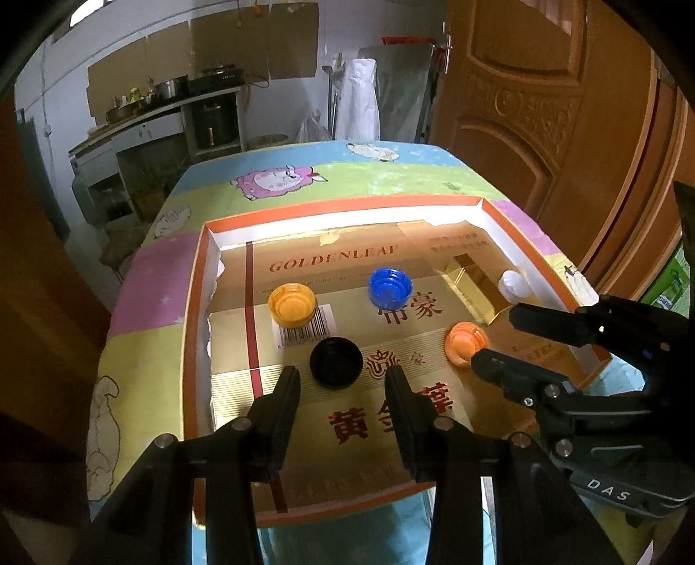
Query: I'm trying to tell which is farther from the camera, the spot at pixel 244,374 or the spot at pixel 458,266.
1: the spot at pixel 458,266 2: the spot at pixel 244,374
Result: 1: the spot at pixel 458,266
Query: Farther one, the spot at pixel 506,193 or the black cap at pixel 335,361?
1: the spot at pixel 506,193 2: the black cap at pixel 335,361
Result: 1: the spot at pixel 506,193
Query: What depth does the camera see the spot at pixel 265,254 at?
1: 0.225 meters 2: 0.146 meters 3: 0.095 meters 4: 0.062 meters
Result: 1: 0.225 meters
Query: distance camera the spot at pixel 139,439
1: 0.117 meters 2: 0.228 meters
Result: 1: 0.117 meters
Query: camera to the spot at pixel 452,288 distance pls
1: 0.026 meters 2: 0.203 meters 3: 0.051 meters 4: 0.102 meters
Result: 2: 0.203 meters
Query: From the camera, how far is the spot at pixel 398,108?
1: 2.637 meters 2: 0.567 meters 3: 1.223 meters
Result: 3: 1.223 meters
